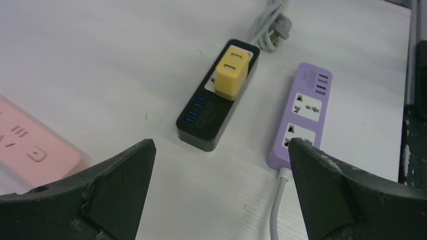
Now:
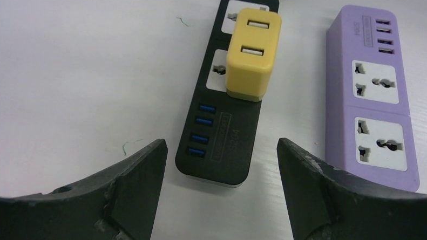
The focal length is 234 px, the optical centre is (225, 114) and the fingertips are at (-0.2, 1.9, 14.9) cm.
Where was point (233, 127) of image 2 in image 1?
[214, 111]
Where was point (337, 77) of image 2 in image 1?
[286, 101]
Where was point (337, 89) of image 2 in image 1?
[284, 107]
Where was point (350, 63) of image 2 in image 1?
[294, 94]
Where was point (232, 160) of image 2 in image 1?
[209, 127]
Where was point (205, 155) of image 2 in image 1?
[194, 122]
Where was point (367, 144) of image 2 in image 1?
[291, 138]
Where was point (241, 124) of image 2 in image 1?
[218, 110]
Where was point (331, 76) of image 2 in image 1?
[285, 101]
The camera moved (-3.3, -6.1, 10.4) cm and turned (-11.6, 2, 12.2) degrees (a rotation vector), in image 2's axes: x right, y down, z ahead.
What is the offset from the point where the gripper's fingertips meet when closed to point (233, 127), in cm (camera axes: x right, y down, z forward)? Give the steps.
In image 1: (214, 111)
Lens distortion: small
Corrected for the turn = (214, 111) rotated by (11.6, -2, -12.2) degrees = (200, 67)
Disparity in y = 67 − 127 = -60 px
Pixels from centre = 67 − 114 = -47 px
Depth = (focal length × move down − pixels from centre × move ahead) / disparity = (234 × (-6.1) − (-47) × 10.4) / (-60) = (-1427.4 − (-488.8)) / (-60) = -938.6 / (-60) = 15.6 cm
Right of the camera = (x − centre x) × depth / focal length = (233 − 225) × 15.6 / 234 = 0.5 cm
Down from the camera = (y − centre y) × depth / focal length = (127 − 114) × 15.6 / 234 = 0.9 cm
From the fingertips = (right, down, depth) − fingertips = (0.5, 0.9, 15.6) − (-0.2, 1.9, 14.9) = (0.7, -1.0, 0.7) cm
Between the fingers? maybe
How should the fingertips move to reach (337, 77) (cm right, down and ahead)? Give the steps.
In image 1: (286, 101)
Lens distortion: small
Corrected for the turn = (286, 101) rotated by (11.6, -2, -12.2) degrees = (270, 41)
Disparity in x = 270 − 337 = -67 px
Pixels from centre = 270 − 225 = 45 px
Depth = (focal length × move right − pixels from centre × move ahead) / disparity = (234 × (-3.3) − 45 × 10.4) / (-67) = (-772.2 − 468) / (-67) = -1240.2 / (-67) = 18.5 cm
Right of the camera = (x − centre x) × depth / focal length = (337 − 225) × 18.5 / 234 = 8.9 cm
Down from the camera = (y − centre y) × depth / focal length = (77 − 114) × 18.5 / 234 = -2.9 cm
From the fingertips = (right, down, depth) − fingertips = (8.9, -2.9, 18.5) − (-0.2, 1.9, 14.9) = (9.1, -4.8, 3.6) cm
Between the fingers? no
